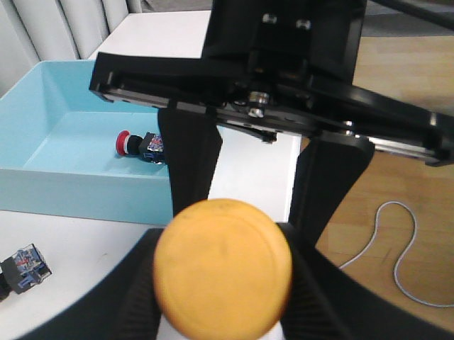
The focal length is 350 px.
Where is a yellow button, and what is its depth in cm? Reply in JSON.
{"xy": [223, 265], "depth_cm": 9.0}
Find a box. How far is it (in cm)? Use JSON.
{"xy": [54, 141], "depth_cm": 57.1}
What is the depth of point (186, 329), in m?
0.09
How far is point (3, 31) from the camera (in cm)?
54.1
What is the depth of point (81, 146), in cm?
55.5
